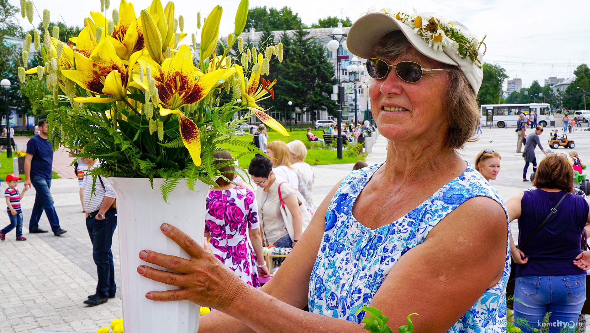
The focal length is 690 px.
**Question:** How long does the white baseball cap at (418, 40) measure from end to end?
Options: 0.4 feet | 0.8 feet
**Answer:** 0.8 feet

**Question:** How long is the daisy flower crown on cap at (440, 34), measured along its longest visible side?
Options: 0.5 feet | 0.7 feet | 1.1 feet
**Answer:** 0.7 feet

**Question:** Report the longest visible dimension of the sunglasses at (400, 68).
Options: 1.0 feet | 0.5 feet
**Answer:** 0.5 feet

**Question:** distance from camera to the white baseball cap at (418, 40)?
Options: 4.0 feet | 6.5 feet | 10.6 feet
**Answer:** 4.0 feet

